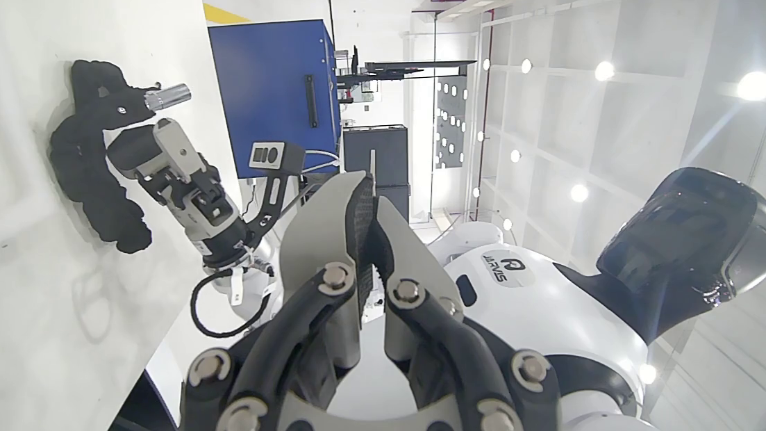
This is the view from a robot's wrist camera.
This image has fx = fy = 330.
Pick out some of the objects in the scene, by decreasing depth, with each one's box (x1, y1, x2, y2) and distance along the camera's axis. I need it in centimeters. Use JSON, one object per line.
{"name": "black cabinet", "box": [343, 125, 410, 221], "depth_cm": 387.5}
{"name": "blue cabinet", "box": [209, 20, 341, 178], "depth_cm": 87.7}
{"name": "black cloth", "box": [49, 60, 155, 254], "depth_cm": 28.8}

